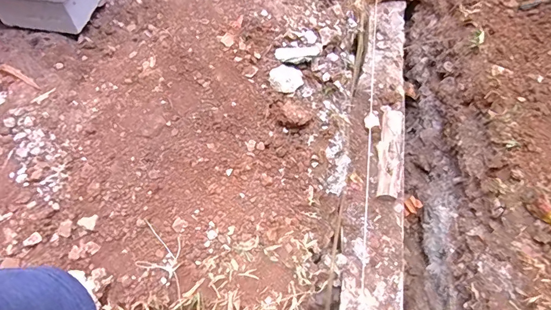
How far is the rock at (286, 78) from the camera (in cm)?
91.8
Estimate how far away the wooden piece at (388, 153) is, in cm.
112.2
